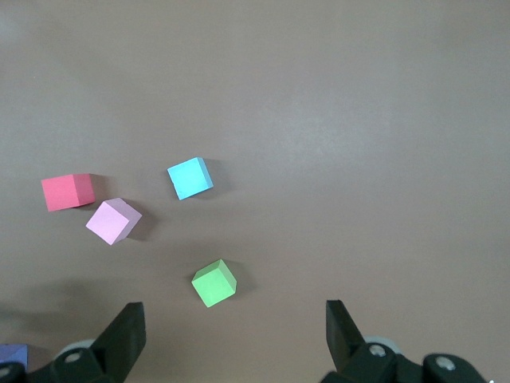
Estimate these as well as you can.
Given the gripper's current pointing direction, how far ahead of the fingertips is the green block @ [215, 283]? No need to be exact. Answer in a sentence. Along the gripper's pointing direction, the green block @ [215, 283] lies ahead of the fingertips by 39cm.
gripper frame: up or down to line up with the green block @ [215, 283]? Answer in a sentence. In gripper coordinates, pointing straight at the green block @ [215, 283] requires the gripper to move down.
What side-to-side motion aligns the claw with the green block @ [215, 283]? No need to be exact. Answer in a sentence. The left/right gap between the gripper fingers and the green block @ [215, 283] measures 6cm to the left.
